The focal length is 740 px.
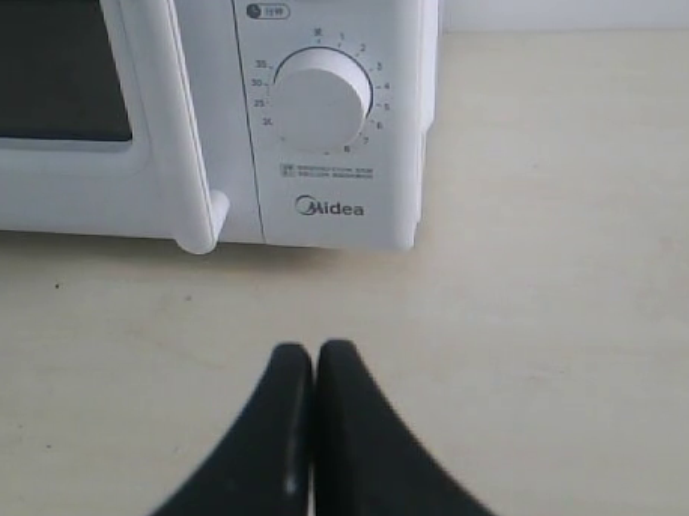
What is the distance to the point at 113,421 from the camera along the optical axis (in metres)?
0.336

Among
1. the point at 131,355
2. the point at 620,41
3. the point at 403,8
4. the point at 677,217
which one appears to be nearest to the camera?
the point at 403,8

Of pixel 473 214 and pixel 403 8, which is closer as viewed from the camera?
pixel 403 8

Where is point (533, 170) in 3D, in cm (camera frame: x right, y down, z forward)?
(12.1, -5.6, 48.0)

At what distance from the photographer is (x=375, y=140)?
0.349m

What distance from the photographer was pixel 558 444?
0.321 m

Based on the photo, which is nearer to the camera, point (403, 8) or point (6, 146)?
point (403, 8)

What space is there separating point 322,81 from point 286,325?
0.128 meters

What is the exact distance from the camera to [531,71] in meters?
0.588

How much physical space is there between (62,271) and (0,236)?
0.193 ft

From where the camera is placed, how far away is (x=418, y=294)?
0.393m

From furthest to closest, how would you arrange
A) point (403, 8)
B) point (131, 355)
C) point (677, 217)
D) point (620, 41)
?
point (620, 41) > point (677, 217) > point (131, 355) > point (403, 8)

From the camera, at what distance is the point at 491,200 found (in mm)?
455

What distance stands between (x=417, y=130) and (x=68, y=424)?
20.9 cm

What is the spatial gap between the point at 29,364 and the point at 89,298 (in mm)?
49

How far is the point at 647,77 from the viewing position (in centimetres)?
57.0

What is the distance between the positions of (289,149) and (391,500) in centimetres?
29.5

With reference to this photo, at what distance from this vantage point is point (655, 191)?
455mm

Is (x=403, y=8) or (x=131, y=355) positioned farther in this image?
(x=131, y=355)

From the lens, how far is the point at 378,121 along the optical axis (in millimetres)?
343

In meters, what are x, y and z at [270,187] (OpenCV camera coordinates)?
(-0.038, -0.036, 0.377)

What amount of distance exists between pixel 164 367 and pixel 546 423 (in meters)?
0.176

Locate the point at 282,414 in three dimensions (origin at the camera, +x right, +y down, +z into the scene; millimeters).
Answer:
(-8, 19, 93)
